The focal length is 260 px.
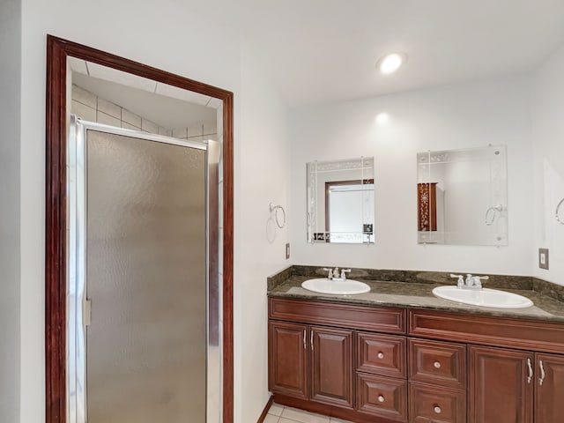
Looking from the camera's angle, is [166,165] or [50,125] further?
[166,165]

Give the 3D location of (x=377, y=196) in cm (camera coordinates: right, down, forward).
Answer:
(85, -13, 234)

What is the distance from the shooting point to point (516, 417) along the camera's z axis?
4.94ft

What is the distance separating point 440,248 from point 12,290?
257cm

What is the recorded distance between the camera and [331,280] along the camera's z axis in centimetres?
227

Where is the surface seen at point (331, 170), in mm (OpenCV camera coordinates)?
(470, -387, 2482)

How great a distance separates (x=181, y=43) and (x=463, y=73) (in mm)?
1995

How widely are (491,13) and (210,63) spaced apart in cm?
154

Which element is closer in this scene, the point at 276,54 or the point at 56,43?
the point at 56,43

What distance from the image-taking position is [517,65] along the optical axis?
74.0 inches

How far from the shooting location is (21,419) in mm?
904

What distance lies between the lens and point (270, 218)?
2.06 m

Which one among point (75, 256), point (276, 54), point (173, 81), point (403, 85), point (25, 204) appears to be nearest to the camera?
point (25, 204)

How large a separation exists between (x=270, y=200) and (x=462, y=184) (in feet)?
5.11

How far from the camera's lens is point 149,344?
1331 millimetres

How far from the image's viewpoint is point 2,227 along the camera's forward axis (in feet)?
3.11

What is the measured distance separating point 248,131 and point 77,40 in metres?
0.90

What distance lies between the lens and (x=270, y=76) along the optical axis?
2020 millimetres

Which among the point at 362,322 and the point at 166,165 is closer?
the point at 166,165

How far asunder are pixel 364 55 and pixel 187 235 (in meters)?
1.63

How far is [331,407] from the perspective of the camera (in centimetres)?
189

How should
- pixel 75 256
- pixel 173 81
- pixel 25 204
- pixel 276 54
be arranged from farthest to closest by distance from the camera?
1. pixel 276 54
2. pixel 173 81
3. pixel 75 256
4. pixel 25 204

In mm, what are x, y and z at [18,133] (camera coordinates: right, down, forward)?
(-925, -273, 921)
